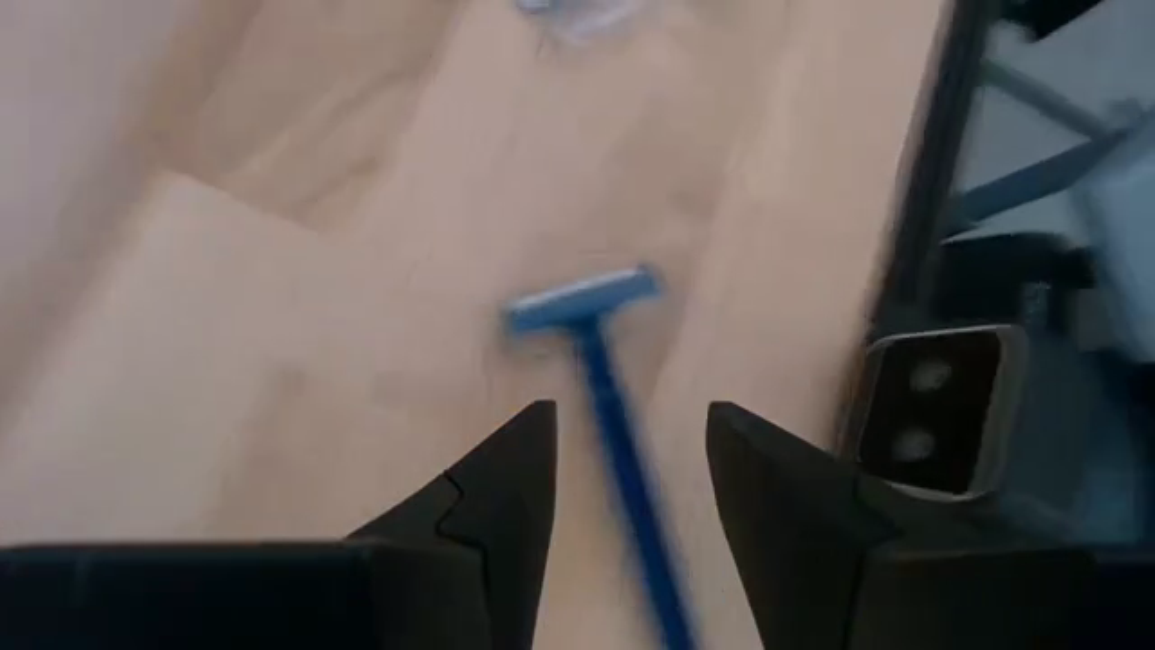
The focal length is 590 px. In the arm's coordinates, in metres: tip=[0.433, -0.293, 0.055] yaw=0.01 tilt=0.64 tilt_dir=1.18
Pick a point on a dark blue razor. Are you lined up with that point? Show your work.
Dark blue razor: pixel (603, 390)
Spot straight below the gripper: (570, 444)
Gap right in the image ≈ 0.009 m
Gap up in the image ≈ 0.014 m
Image right, in the arm's axes = (cos(yaw), sin(yaw)) = (cos(0.01), sin(0.01)) = (1.000, 0.010)
Image up, in the arm's axes = (-sin(yaw), cos(yaw)) = (-0.010, 1.000)
Move = gap right × image right + gap up × image up = 0.009 × (1.000, 0.010) + 0.014 × (-0.010, 1.000) = (0.009, 0.014) m
New position = tip + move = (0.433, -0.293) + (0.009, 0.014) = (0.442, -0.279) m
Length of the move = √(0.009² + 0.014²) = 0.017 m
Lined up (within 0.02 m)? 0.017 < 0.02, so yes
